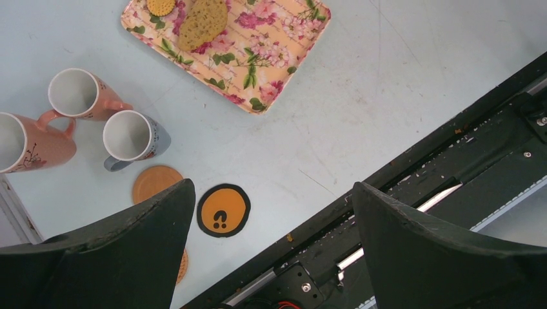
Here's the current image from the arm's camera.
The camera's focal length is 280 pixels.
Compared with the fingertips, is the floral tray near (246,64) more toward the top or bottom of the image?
The floral tray near (246,64) is closer to the top edge than the fingertips.
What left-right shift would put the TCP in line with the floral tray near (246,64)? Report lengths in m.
I need to move sideways to line up with the floral tray near (246,64), and the move is 0.044 m left.
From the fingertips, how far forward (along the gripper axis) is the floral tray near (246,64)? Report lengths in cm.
In the pointing direction, the distance still to close between the jaws and the floral tray near (246,64) is 32.3 cm.
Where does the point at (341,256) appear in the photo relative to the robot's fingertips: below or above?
In the photo, the point at (341,256) is below the robot's fingertips.
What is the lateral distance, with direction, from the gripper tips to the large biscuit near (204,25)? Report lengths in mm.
The off-center distance of the large biscuit near (204,25) from the gripper centerline is 109 mm left.
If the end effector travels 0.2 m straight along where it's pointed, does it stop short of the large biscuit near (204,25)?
Yes.
